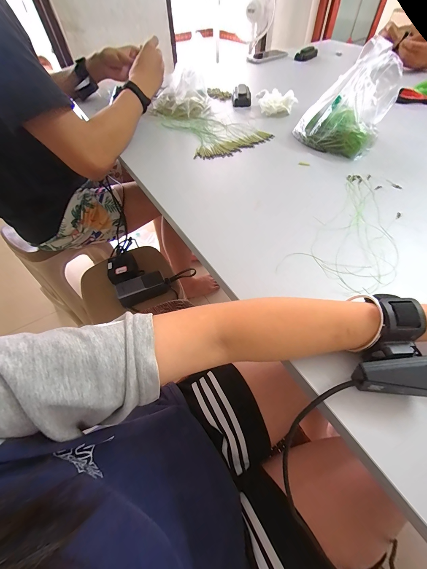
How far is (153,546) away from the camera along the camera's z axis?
23.1cm

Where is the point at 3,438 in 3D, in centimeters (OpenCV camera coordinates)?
(-14.0, 10.3, 15.7)

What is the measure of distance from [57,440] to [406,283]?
0.403 meters

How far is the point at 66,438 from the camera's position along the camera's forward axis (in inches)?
7.50

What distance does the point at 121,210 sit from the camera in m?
0.817

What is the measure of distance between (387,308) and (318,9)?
2595 millimetres

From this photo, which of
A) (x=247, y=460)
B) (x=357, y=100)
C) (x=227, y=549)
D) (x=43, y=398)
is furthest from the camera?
(x=357, y=100)

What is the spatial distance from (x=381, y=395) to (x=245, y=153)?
1.675 ft

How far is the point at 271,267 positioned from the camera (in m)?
0.757

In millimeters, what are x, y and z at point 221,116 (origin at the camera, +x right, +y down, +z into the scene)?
(20, -438, 615)

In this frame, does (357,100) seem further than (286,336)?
Yes

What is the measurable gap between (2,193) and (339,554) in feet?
3.432

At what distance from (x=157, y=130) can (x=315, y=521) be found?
83.7 cm

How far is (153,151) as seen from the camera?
2.185 ft

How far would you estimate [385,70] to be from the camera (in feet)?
1.512

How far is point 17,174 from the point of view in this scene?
2.017 feet

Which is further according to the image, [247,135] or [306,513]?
[247,135]

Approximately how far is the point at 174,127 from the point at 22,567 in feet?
2.428

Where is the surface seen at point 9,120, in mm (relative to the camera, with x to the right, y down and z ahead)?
(-379, -305, 438)

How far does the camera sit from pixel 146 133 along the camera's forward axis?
0.607 m

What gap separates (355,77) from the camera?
1.486ft

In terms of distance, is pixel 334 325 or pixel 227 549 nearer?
pixel 334 325

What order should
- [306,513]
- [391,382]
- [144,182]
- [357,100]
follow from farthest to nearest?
[144,182] → [357,100] → [306,513] → [391,382]
